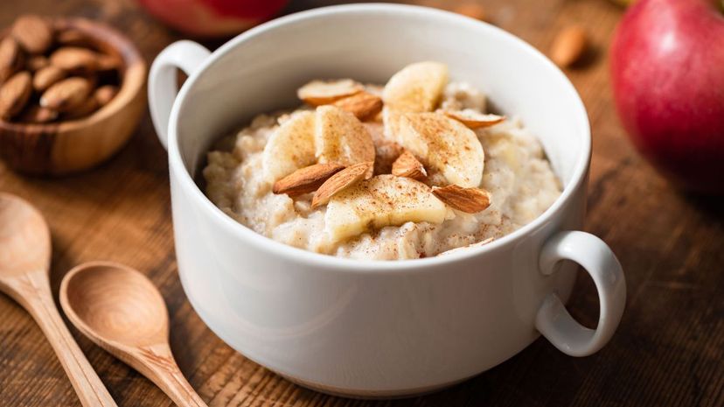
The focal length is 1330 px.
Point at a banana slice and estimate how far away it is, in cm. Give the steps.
Position in the image: (381, 207)
Edge pixels: (324, 216), (439, 199)
Size in pixels = sqrt((439 - 324)^2 + (216 - 199)^2) = 116 px
Real size: about 3.2 cm
Distance from the camera = focal length * real size / size in pixels = 1330 * 3.2 / 116 = 36.7 cm
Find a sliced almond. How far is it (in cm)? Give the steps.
Position in the image: (306, 179)
Edge pixels: (272, 191), (343, 165)
Size in pixels = sqrt((343 - 272)^2 + (191 - 165)^2) = 76 px
Real size: about 2.1 cm
Distance from the camera = focal length * real size / size in pixels = 1330 * 2.1 / 76 = 36.8 cm
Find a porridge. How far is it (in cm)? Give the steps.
Position in the image: (384, 170)
Edge pixels: (203, 172), (549, 167)
Size in pixels = sqrt((549 - 203)^2 + (172 - 167)^2) = 346 px
Real size: about 9.9 cm
Distance from the camera = focal length * real size / size in pixels = 1330 * 9.9 / 346 = 38.1 cm
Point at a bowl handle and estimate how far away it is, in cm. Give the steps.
Position in the image: (604, 285)
Edge pixels: (579, 355), (584, 232)
Size in pixels = sqrt((584 - 579)^2 + (355 - 232)^2) = 123 px
Real size: about 3.2 cm
Distance from the camera = focal length * real size / size in pixels = 1330 * 3.2 / 123 = 34.6 cm
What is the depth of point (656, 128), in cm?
44.1
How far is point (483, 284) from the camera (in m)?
0.341
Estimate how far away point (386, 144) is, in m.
0.395
